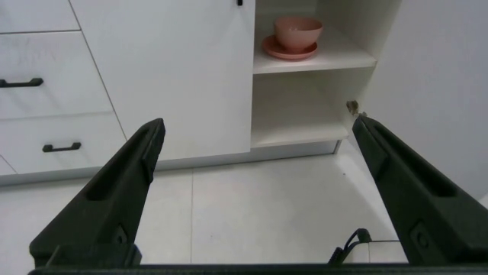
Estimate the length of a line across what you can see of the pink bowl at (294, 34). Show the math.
Real span ≈ 12.4 cm
Edges: (275, 34), (319, 34)
Span in pixels = 319 − 275 = 44 px
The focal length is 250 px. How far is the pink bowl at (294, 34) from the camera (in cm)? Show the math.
Distance = focal length × real span / span in pixels = 250 × 12.4 / 44 = 70.5 cm
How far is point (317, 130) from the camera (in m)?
0.909
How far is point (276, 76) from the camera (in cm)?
111.1
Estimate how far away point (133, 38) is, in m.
0.566
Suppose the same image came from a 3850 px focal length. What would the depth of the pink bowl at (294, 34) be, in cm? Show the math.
Distance = focal length × real span / span in pixels = 3850 × 12.4 / 44 = 1085.0 cm
